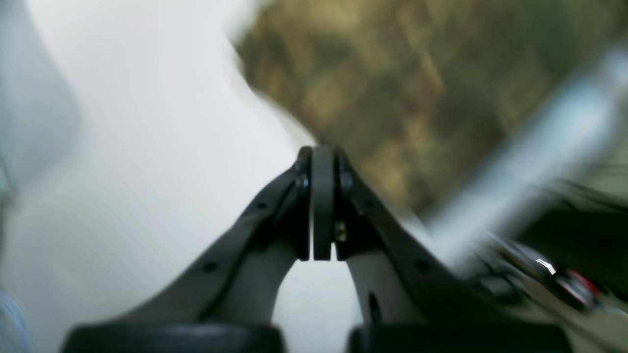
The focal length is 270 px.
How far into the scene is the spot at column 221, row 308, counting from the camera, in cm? The spot at column 221, row 308 sits about 5.5 centimeters away.
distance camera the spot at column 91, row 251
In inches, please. About 11.2 inches.
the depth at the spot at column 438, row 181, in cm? Close to 24.3 centimeters.
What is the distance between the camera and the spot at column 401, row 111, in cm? Estimated at 24.4 centimeters.
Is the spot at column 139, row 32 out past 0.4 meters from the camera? no
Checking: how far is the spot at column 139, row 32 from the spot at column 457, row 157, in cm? My estimate is 36.1 centimeters.
